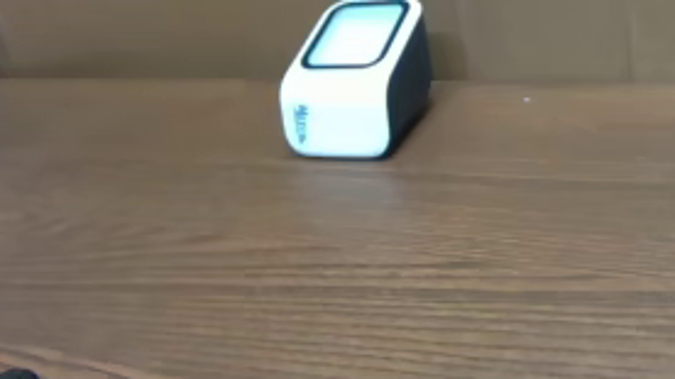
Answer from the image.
Question: How far into the scene is the scanner at 358,74, counting from the camera?
Answer: 57.9 cm

Question: Could you estimate how far the spot at pixel 414,289 is from the camera?
Answer: 44.0 cm

Question: Okay, the spot at pixel 199,172 versus the spot at pixel 218,314: which one's closer to the camera?
Answer: the spot at pixel 218,314

Question: what is distance of the spot at pixel 527,211 to the camera
Answer: 48.1 cm

Question: Do you think the spot at pixel 360,338 or the spot at pixel 147,169 is closer to the camera?
Answer: the spot at pixel 360,338

Question: how far away is the spot at pixel 644,86 from the camera in this shot
Answer: 59.7 cm

Question: Find the distance between the scanner at 358,74 and the spot at pixel 360,338.
Answer: 22.8 cm

